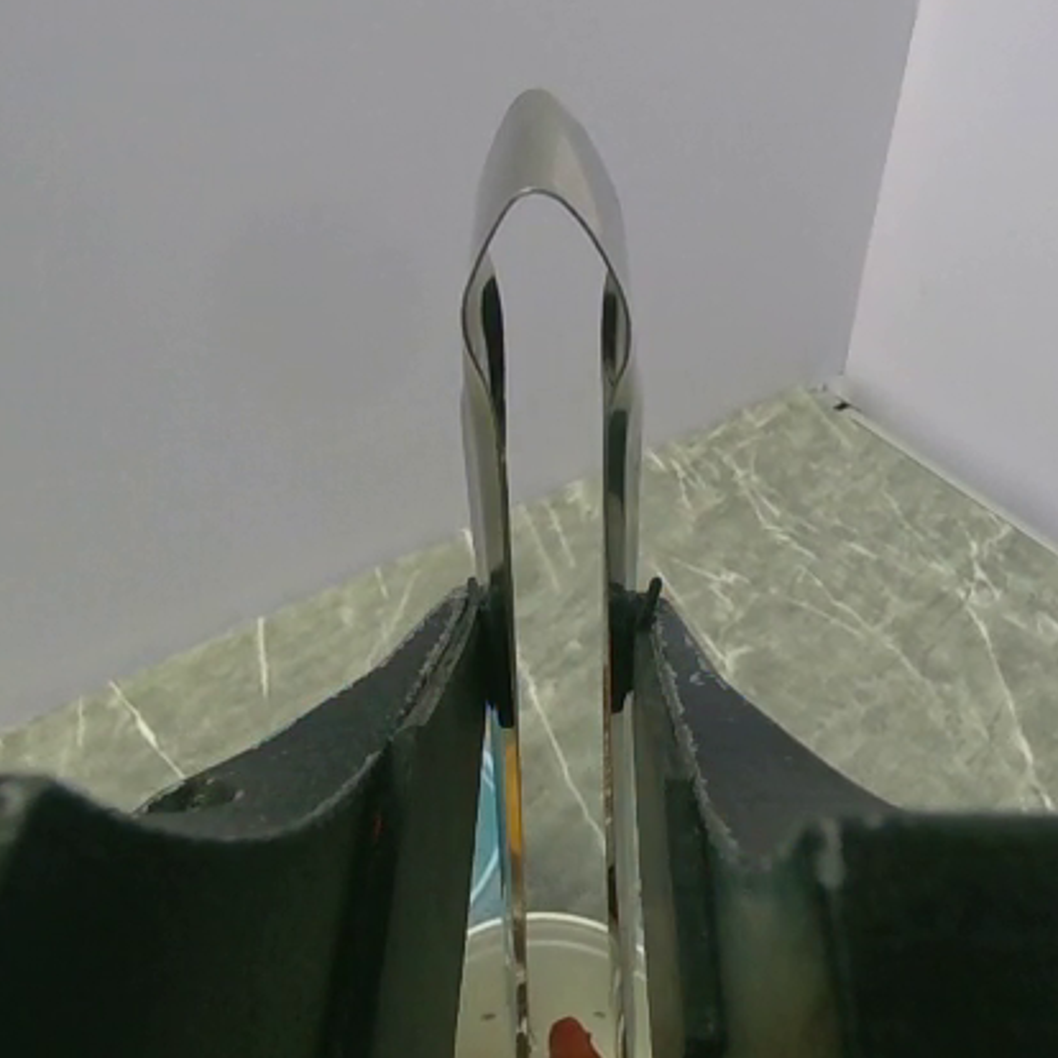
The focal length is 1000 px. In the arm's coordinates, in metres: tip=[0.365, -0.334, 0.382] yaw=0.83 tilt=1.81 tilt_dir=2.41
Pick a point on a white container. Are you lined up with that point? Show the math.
White container: at (571, 964)
Spot straight below the gripper: below the picture
Error right in the picture ≈ 0.001 m
Error up in the picture ≈ 0.066 m
Picture right, in the arm's axes = (cos(yaw), sin(yaw)) = (cos(0.83), sin(0.83)) = (0.675, 0.738)
Picture up, in the arm's axes = (-sin(yaw), cos(yaw)) = (-0.738, 0.675)
Move = error right · picture right + error up · picture up = 0.001 · (0.675, 0.738) + 0.066 · (-0.738, 0.675) = (-0.048, 0.045) m
Target = tip + move = (0.365, -0.334) + (-0.048, 0.045) = (0.317, -0.289) m
Distance to move = √((-0.048)² + 0.045²) = 0.066 m
Lined up (within 0.02 m)? 0.066 ≥ 0.02, so no
